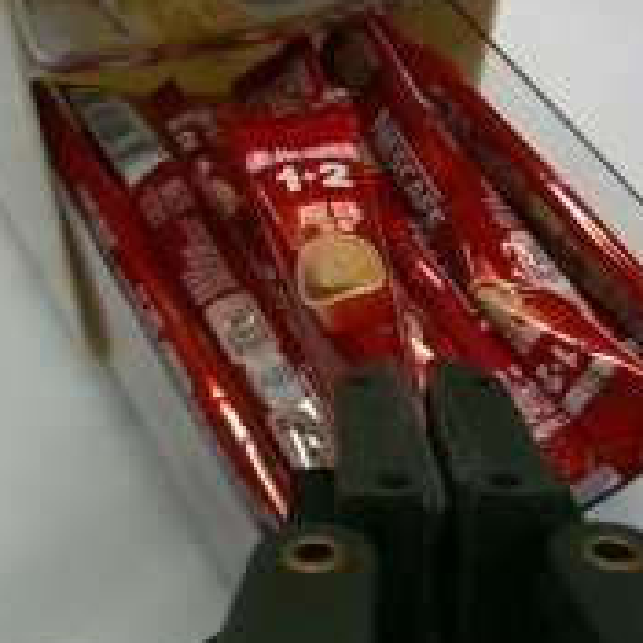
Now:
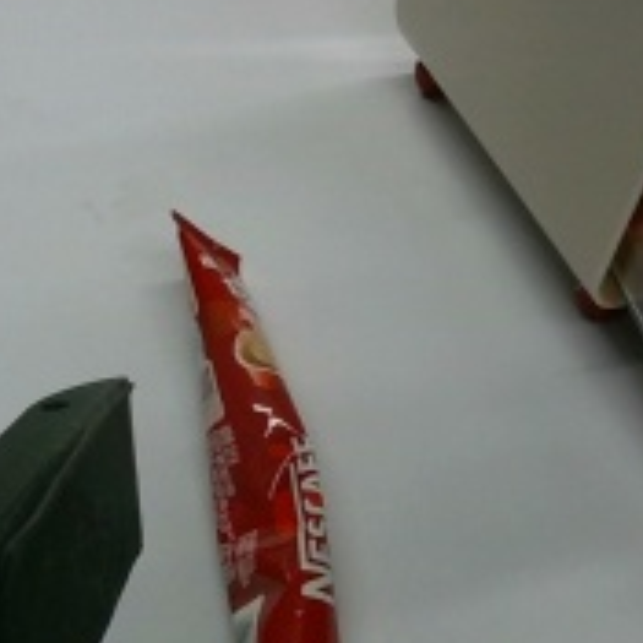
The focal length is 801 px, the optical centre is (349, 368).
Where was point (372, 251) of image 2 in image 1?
out of view
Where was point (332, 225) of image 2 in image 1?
out of view
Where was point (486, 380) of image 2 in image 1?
[15, 458]
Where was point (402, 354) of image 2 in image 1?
out of view
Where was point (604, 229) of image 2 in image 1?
[69, 304]
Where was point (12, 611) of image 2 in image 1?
on the gripper
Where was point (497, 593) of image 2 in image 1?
out of view
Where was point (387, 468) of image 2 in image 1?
out of view
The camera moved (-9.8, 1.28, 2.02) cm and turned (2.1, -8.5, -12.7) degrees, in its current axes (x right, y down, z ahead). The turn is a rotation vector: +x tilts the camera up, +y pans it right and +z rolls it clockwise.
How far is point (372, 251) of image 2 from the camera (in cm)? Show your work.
Same point in image 1: out of view, so can't triangulate
Estimated depth ≈ 23.8 cm
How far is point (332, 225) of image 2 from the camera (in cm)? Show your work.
Same point in image 1: out of view, so can't triangulate
Estimated depth ≈ 24.4 cm
